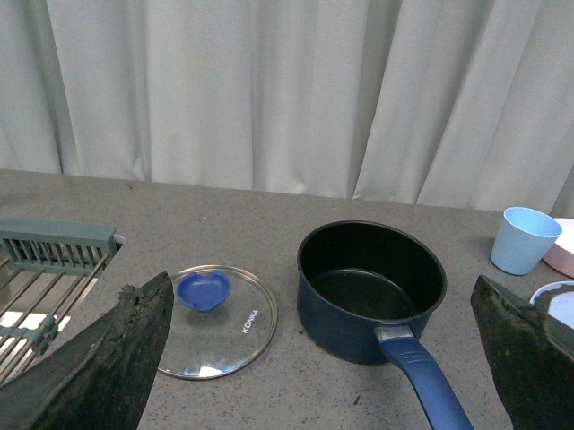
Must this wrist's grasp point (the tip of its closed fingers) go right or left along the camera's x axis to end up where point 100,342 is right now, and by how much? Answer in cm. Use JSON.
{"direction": "left", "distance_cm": 4.7}

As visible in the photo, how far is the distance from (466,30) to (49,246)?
76.1cm

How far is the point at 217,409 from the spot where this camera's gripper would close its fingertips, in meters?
0.31

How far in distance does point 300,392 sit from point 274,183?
0.43 meters

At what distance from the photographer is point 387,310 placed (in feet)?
1.52

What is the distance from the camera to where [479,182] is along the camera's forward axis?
2.253 ft

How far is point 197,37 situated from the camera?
56.4 cm

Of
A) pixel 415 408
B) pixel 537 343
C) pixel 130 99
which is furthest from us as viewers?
pixel 130 99

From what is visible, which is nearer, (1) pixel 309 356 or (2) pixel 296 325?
(1) pixel 309 356

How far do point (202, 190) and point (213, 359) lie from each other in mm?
391

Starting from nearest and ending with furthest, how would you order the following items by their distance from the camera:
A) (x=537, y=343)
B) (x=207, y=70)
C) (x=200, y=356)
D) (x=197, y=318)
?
(x=537, y=343) → (x=200, y=356) → (x=197, y=318) → (x=207, y=70)

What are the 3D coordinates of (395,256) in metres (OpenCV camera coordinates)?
(0.149, 0.049, 0.486)

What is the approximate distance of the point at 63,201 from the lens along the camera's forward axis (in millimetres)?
653

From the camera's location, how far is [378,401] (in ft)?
1.20

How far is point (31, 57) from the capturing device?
2.011ft

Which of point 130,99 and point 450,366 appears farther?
point 130,99

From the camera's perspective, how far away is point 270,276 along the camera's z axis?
1.692ft

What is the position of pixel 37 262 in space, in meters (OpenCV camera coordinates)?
(-0.430, 0.073, 0.612)

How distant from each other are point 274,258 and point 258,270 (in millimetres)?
37

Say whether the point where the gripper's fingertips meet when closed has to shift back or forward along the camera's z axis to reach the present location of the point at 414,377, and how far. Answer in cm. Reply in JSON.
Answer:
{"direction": "forward", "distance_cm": 18.6}

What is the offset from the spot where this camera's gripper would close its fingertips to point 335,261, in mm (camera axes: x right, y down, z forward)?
(60, 39, 407)

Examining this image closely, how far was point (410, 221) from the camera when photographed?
0.66 metres

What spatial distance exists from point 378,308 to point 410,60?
377mm

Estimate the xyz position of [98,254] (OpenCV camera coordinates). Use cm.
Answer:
(-31.0, 5.7, 58.5)

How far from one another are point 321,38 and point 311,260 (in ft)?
1.12

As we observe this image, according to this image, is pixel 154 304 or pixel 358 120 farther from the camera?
pixel 358 120

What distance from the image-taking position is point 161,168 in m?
0.71
